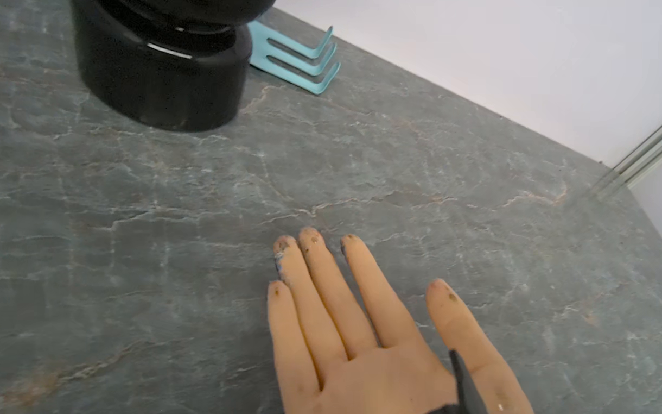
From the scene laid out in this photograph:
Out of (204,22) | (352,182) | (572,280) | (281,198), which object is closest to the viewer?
(204,22)

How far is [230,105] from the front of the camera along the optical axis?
0.27 m

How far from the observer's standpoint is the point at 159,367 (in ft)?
0.56

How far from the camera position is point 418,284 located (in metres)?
0.25

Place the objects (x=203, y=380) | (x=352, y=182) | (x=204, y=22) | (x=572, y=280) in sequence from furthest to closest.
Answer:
1. (x=572, y=280)
2. (x=352, y=182)
3. (x=204, y=22)
4. (x=203, y=380)

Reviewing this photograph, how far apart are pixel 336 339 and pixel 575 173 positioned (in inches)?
20.04

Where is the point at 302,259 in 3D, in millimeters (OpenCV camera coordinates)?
(-12, 25, 188)

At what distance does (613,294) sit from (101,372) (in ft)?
1.41

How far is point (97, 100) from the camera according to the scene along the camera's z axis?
0.829 ft

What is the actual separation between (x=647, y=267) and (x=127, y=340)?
557 mm

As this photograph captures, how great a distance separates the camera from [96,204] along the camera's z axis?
210mm

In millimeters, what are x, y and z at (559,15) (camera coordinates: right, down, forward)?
(293, -230, 441)

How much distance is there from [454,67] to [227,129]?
333mm

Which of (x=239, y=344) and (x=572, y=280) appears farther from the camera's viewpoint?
(x=572, y=280)

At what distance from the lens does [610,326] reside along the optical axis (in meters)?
0.30

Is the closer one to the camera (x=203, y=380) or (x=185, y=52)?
(x=203, y=380)

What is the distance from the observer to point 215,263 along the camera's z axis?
20.9cm

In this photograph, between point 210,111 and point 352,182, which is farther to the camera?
point 352,182

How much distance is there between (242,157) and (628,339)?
38.0 centimetres

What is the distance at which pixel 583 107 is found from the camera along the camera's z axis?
52.7cm

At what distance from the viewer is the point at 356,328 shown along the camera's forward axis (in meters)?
0.16

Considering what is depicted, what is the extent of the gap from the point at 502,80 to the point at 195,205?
17.58 inches

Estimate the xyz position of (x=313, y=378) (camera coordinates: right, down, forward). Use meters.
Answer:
(-0.006, 0.063, 0.143)
